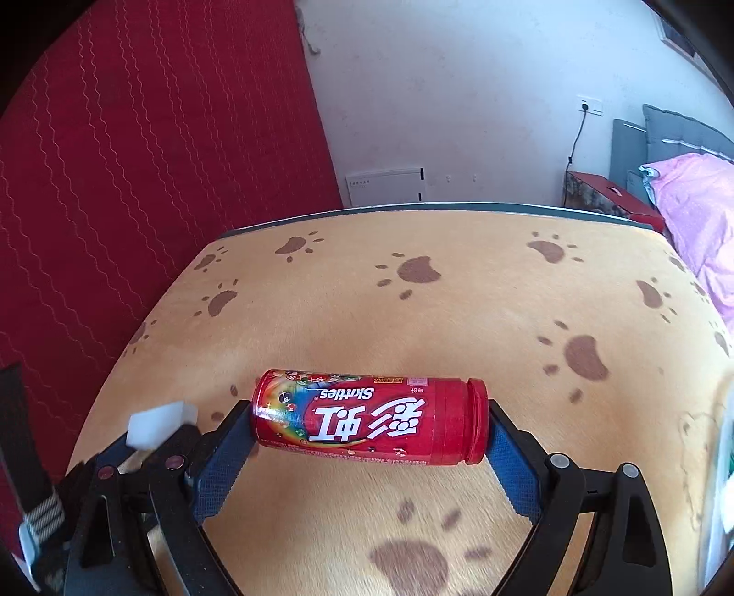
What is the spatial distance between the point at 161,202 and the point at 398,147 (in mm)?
1187

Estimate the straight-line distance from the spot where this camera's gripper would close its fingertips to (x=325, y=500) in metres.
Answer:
0.070

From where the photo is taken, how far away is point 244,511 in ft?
0.446

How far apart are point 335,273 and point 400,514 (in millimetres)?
223

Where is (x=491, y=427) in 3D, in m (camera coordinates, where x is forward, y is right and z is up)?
(0.094, 0.046, -0.039)

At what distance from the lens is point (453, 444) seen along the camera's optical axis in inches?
3.66

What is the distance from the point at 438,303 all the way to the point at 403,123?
129.6 cm

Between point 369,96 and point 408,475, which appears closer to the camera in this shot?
point 408,475

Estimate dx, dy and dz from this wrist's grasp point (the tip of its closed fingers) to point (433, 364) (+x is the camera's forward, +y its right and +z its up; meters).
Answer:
(0.059, 0.043, 0.008)

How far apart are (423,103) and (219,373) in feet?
4.563

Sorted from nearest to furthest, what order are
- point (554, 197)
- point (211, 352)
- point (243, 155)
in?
point (211, 352) < point (243, 155) < point (554, 197)

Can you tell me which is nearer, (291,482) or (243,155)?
(291,482)

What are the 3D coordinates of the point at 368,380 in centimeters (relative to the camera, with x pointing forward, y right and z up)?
(11.1, 0.0, -2.2)

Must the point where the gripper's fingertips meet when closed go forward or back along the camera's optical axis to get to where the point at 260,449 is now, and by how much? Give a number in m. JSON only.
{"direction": "forward", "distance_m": 0.037}

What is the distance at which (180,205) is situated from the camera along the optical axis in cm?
40.5

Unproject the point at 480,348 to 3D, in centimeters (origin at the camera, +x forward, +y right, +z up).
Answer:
(18.9, 7.9, -1.7)

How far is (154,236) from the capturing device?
35.4 centimetres

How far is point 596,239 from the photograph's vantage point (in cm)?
25.3

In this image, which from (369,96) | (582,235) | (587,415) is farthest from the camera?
(369,96)

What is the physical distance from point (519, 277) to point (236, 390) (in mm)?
261

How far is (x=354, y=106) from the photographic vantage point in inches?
42.10

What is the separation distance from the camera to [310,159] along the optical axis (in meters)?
1.004

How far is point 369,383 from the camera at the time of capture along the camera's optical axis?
0.109 meters

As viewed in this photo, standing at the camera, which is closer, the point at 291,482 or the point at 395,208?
the point at 291,482

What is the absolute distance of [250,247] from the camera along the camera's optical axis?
379 mm

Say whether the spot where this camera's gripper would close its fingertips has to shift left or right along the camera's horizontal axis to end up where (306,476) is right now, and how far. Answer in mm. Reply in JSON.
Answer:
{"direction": "left", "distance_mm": 39}

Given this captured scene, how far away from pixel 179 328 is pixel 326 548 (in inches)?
11.13
